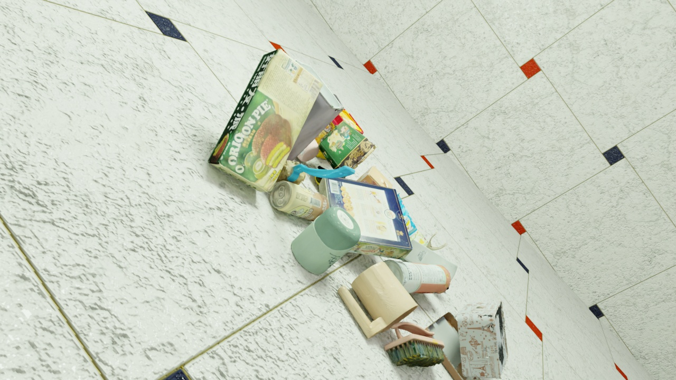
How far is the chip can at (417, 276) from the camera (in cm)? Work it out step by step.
Opposite edges: (389, 268), (450, 275)
True span across the line of sight ≈ 13.7 cm
Span in the image = √((450 - 389)² + (275 - 268)²) = 61 px
Focal length ≈ 480 px
Distance from the camera = focal length · true span / span in the image = 480 · 13.7 / 61 = 107.8 cm
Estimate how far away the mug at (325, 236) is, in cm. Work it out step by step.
Opposite edges: (300, 264), (352, 217)
True span across the line of sight ≈ 12.8 cm
Span in the image = √((352 - 300)² + (264 - 217)²) = 70 px
Distance from the camera = focal length · true span / span in the image = 480 · 12.8 / 70 = 87.8 cm
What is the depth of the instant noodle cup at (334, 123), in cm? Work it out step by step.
Opposite edges: (316, 156), (361, 128)
True span across the line of sight ≈ 14.2 cm
Span in the image = √((361 - 316)² + (156 - 128)²) = 53 px
Distance from the camera = focal length · true span / span in the image = 480 · 14.2 / 53 = 128.6 cm
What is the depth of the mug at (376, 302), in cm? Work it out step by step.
Opposite edges: (361, 272), (396, 323)
True span across the line of sight ≈ 11.4 cm
Span in the image = √((396 - 361)² + (323 - 272)²) = 62 px
Distance from the camera = focal length · true span / span in the image = 480 · 11.4 / 62 = 88.3 cm
